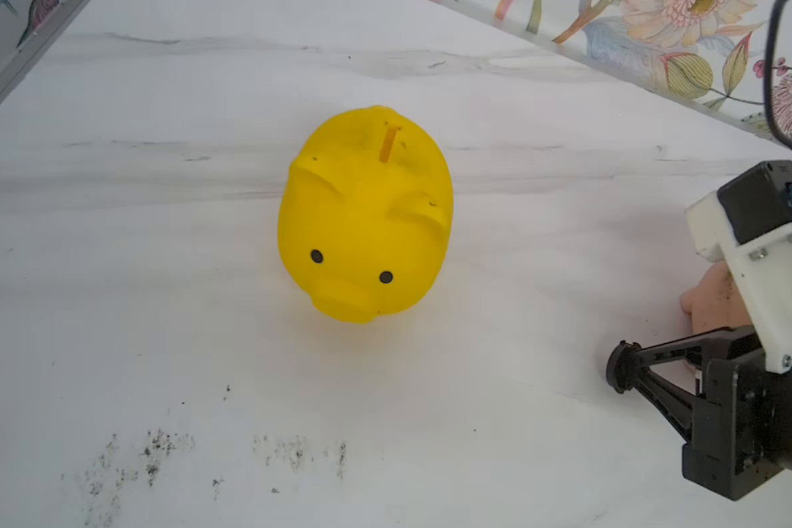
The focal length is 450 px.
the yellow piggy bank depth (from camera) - 21.9 centimeters
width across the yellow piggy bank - 8.6 centimeters
